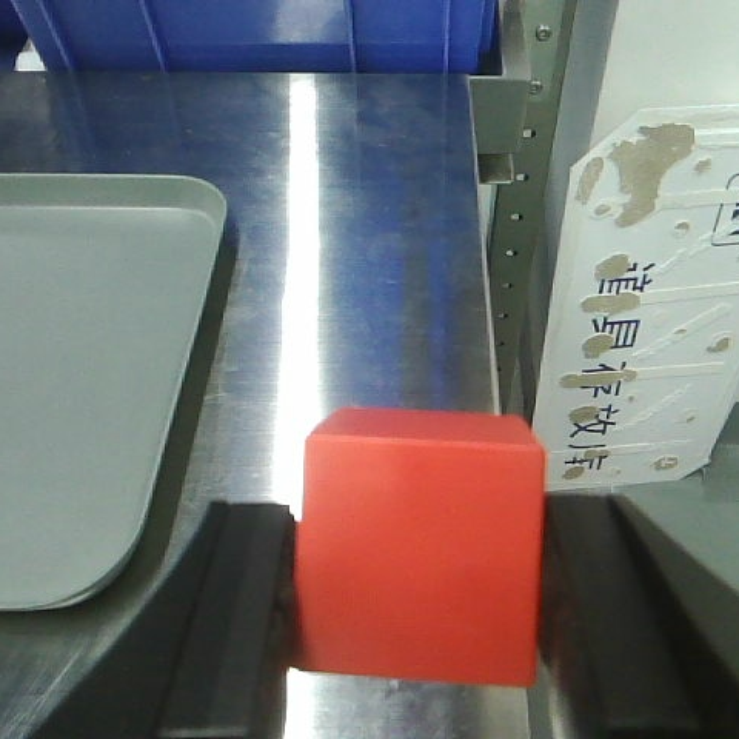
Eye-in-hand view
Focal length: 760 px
Tell me the width of the red block in the real world. (in millimetres) Reply in plain English. -> Somewhere near 33 millimetres.
From where this photo was taken, how far away is the white stained placard (millimetres)? Reply in plain English. -> Depth: 852 millimetres.
how far between the white stained placard seen at column 698, row 203 and the red block seen at column 421, row 530
(in millimetres) Reply in plain English. -> I get 832 millimetres.
Tell me the distance from the viewpoint to the red block. (in millimetres) Reply in plain English. -> Close to 104 millimetres.
